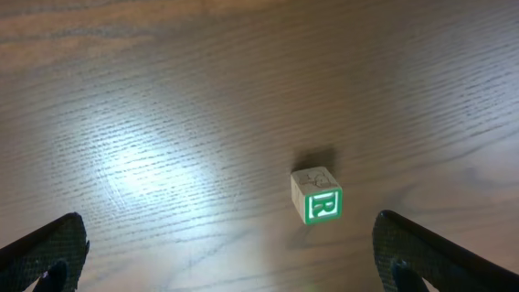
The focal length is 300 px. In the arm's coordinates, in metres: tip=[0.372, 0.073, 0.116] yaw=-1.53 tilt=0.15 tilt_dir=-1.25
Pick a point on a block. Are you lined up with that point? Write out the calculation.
Block: pixel (316, 190)
Spot straight below the gripper: (198, 107)
Error right in the picture ≈ 0.086 m
Error up in the picture ≈ -0.061 m
Picture right, in the arm's axes = (cos(yaw), sin(yaw)) = (cos(-1.53), sin(-1.53)) = (0.041, -0.999)
Picture up, in the arm's axes = (-sin(yaw), cos(yaw)) = (0.999, 0.041)
Move = error right × picture right + error up × picture up = 0.086 × (0.041, -0.999) + (-0.061) × (0.999, 0.041) = (-0.057, -0.088) m
Goal = tip + move = (0.372, 0.073) + (-0.057, -0.088) = (0.315, -0.015) m
Distance to move = √((-0.057)² + (-0.088)²) = 0.105 m
Lined up (within 0.02 m)? 0.105 ≥ 0.02, so no
